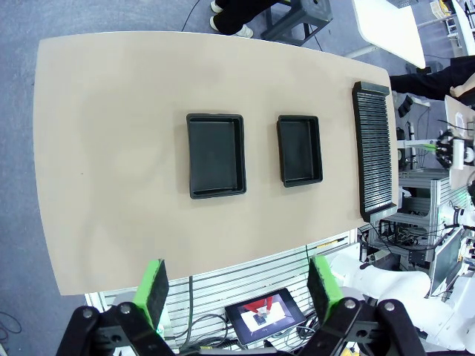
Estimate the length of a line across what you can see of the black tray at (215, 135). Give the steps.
Actual span ≈ 18.9 cm
Edge pixels: (215, 114), (218, 195)
Span in pixels = √((218 - 215)² + (195 - 114)²) = 81 px
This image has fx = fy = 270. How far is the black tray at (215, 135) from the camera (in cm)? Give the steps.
Depth = focal length · actual span / span in pixels = 270 · 18.9 / 81 = 63.0 cm
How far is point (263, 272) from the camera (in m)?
0.877
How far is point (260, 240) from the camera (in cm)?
70.4
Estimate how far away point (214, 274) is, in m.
0.807
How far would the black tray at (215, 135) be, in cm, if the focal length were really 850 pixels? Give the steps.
Depth = focal length · actual span / span in pixels = 850 · 18.9 / 81 = 198.3 cm
